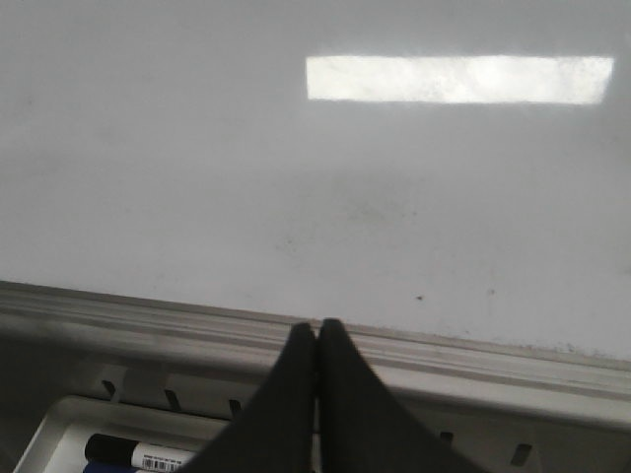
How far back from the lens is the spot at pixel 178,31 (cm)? 19.9 centimetres.
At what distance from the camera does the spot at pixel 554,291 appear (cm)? 16.2 centimetres.
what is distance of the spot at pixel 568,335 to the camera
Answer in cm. 15.9 centimetres.
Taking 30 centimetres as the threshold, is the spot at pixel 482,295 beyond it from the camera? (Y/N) N.
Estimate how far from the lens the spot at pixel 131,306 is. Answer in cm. 17.7 centimetres.
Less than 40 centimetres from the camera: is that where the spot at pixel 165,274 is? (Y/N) Y.
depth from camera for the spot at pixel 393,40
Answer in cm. 18.5 centimetres.
